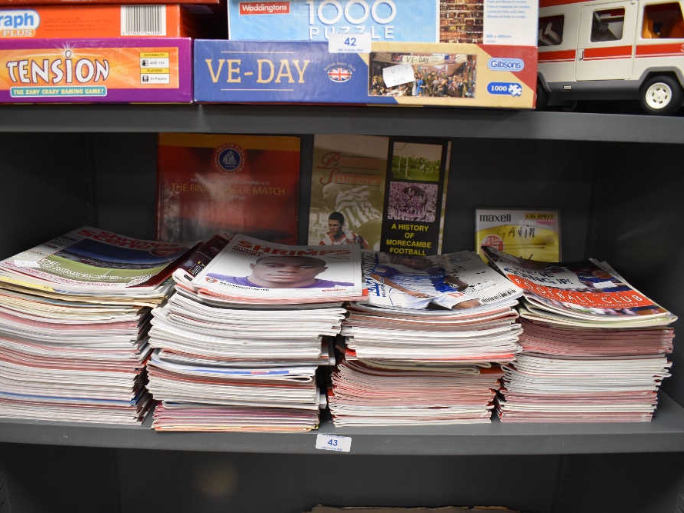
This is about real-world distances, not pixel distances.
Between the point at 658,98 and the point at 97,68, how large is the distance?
2.70 ft

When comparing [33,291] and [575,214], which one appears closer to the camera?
[33,291]

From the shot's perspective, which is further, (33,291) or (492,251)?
(492,251)

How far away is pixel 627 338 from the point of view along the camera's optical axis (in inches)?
33.8

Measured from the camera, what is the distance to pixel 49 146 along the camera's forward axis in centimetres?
102

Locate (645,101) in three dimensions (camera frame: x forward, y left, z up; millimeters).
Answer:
(790, -463, 237)

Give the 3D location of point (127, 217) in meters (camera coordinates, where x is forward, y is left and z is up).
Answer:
(1.17, 0.49, 0.09)

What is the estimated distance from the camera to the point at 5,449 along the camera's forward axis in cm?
90

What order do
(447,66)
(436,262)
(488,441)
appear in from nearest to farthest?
(447,66) → (488,441) → (436,262)

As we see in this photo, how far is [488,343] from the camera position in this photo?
82 centimetres

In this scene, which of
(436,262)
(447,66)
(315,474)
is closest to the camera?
(447,66)

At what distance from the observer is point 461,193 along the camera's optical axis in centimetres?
116

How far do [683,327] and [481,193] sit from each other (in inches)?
18.3

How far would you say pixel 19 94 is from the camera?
722 mm

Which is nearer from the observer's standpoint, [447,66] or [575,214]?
[447,66]

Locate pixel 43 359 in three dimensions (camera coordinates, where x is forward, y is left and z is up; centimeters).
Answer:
(84, 49, -17)

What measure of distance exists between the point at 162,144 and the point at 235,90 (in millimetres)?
486

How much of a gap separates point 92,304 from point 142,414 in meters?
0.21

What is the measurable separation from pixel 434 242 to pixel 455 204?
3.9 inches

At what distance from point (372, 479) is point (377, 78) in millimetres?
999

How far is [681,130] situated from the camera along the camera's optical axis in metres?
0.76

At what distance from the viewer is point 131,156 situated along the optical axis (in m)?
1.14

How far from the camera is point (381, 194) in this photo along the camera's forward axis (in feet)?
3.74
